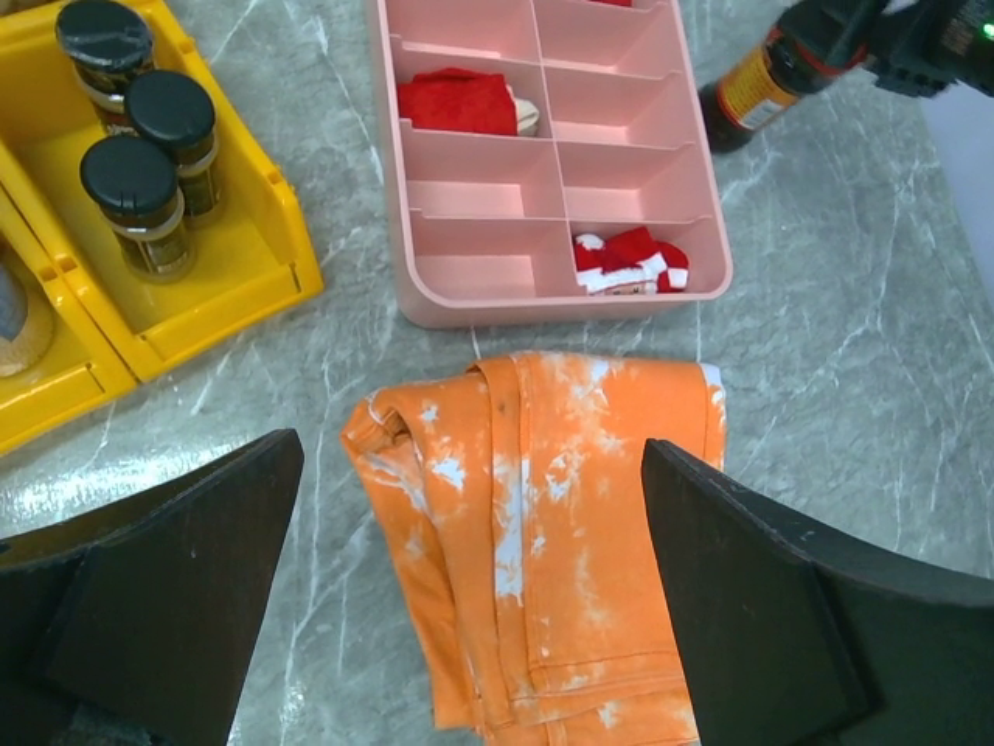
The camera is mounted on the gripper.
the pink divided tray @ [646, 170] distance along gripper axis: 35.2 cm.
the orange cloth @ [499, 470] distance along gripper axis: 11.9 cm.
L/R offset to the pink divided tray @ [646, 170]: Right 12.1 cm.
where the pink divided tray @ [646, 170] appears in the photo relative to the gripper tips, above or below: Above.
